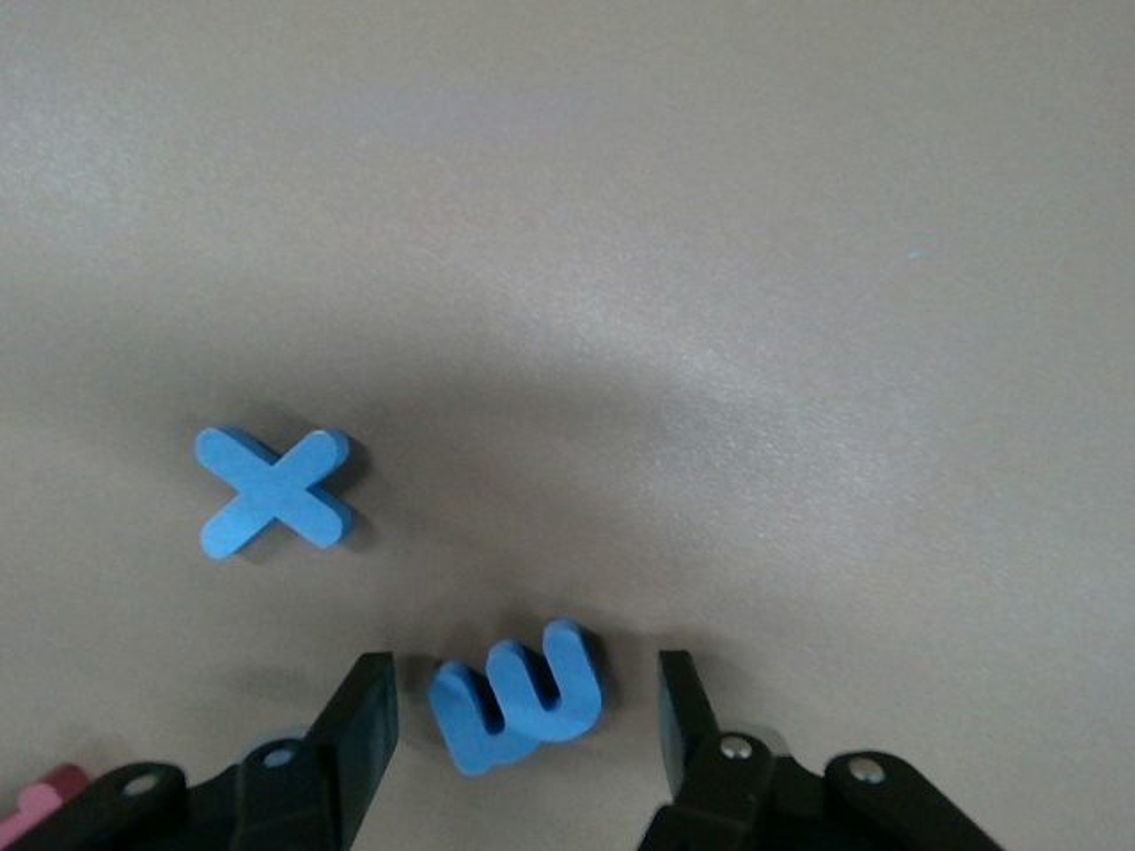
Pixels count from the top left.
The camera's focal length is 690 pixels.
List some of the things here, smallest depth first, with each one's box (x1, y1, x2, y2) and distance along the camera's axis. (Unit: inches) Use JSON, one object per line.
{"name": "blue letter x", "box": [197, 427, 353, 558], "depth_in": 5.9}
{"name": "pink foam letter", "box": [0, 764, 89, 851], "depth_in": 5.9}
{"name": "blue letter w", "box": [427, 621, 603, 775], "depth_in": 6.0}

